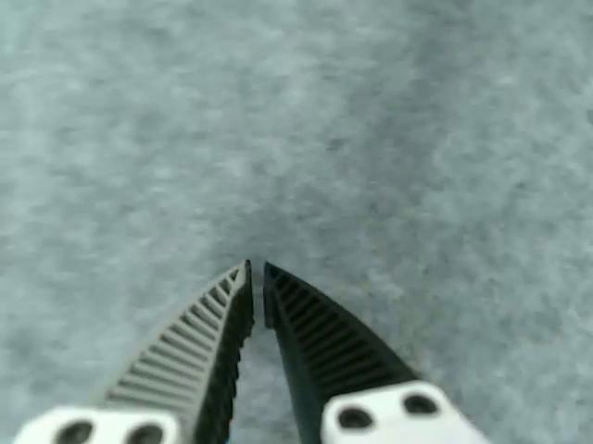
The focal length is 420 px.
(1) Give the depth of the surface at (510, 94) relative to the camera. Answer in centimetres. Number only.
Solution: 14.0
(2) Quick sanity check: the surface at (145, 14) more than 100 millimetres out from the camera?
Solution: Yep
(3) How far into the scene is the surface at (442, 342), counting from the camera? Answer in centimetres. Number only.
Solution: 14.8
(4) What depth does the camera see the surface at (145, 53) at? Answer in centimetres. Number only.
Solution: 13.2
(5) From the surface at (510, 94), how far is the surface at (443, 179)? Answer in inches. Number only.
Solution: 1.4
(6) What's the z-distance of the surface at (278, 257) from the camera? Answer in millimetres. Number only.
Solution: 141
